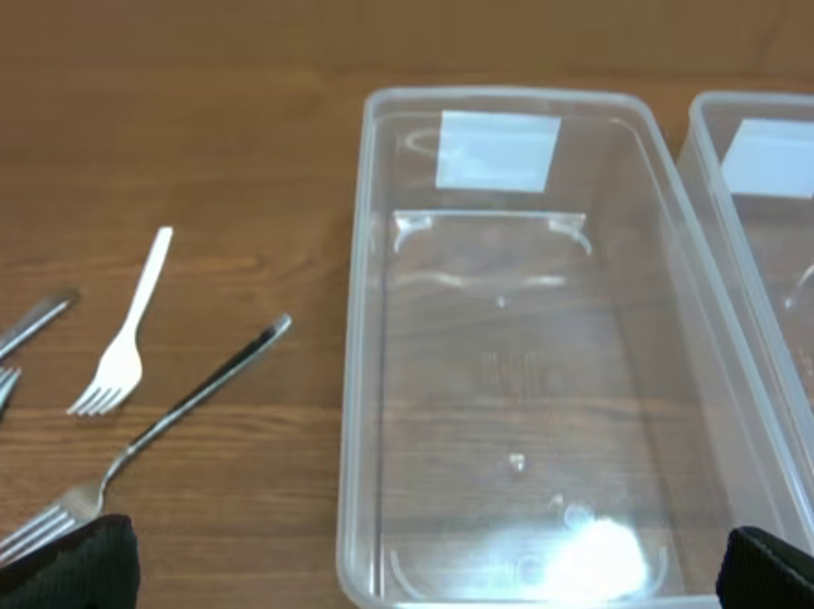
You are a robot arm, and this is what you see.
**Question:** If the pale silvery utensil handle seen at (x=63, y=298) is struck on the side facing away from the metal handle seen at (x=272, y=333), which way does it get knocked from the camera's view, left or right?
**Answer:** right

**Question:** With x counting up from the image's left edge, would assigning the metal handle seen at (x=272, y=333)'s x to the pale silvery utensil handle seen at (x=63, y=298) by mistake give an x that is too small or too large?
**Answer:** too large

